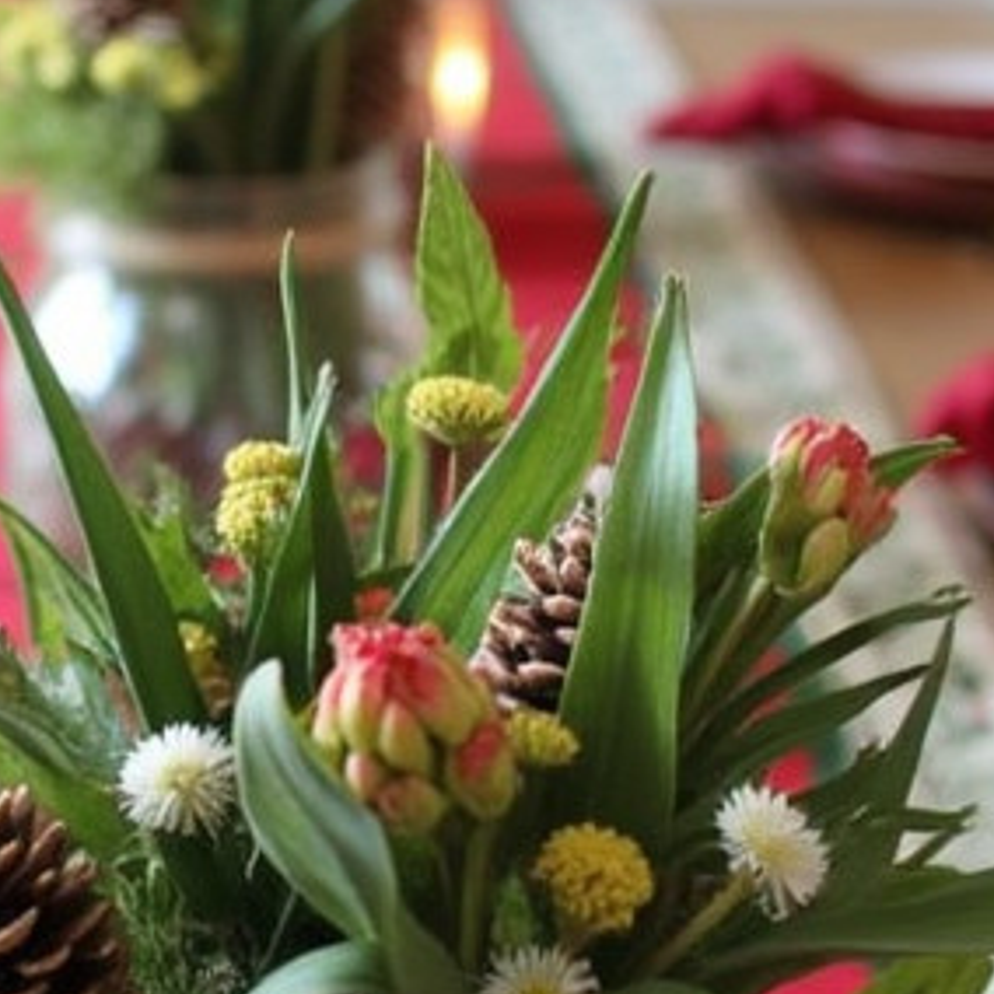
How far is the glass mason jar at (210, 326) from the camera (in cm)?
118.9
